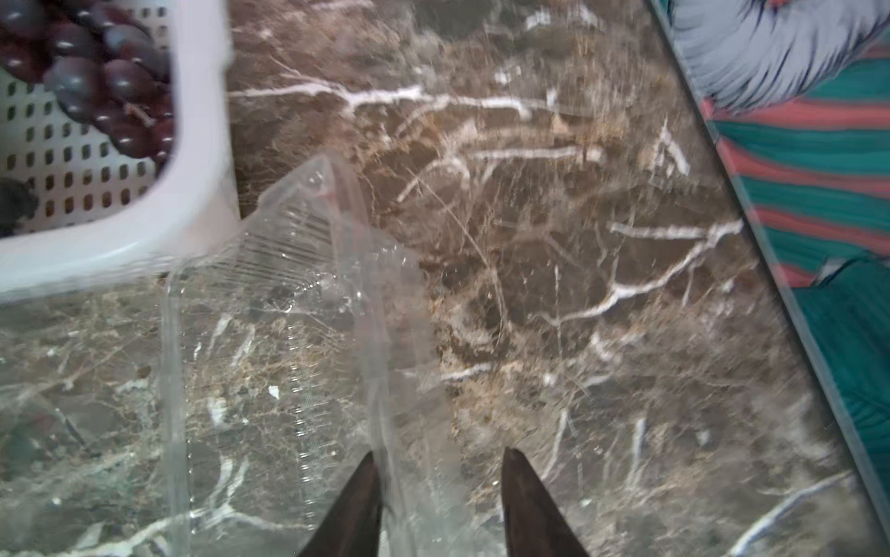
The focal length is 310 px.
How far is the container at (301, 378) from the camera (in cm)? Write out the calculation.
Real size ≈ 15.6 cm
Opposite edges: (163, 367), (433, 353)
Size in pixels = √((433 − 163)² + (367 − 353)²) = 270 px
Depth = focal length × real size / size in pixels = 310 × 15.6 / 270 = 17.9 cm
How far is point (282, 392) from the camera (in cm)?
18.4
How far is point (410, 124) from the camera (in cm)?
23.2
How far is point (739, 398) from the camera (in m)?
0.22
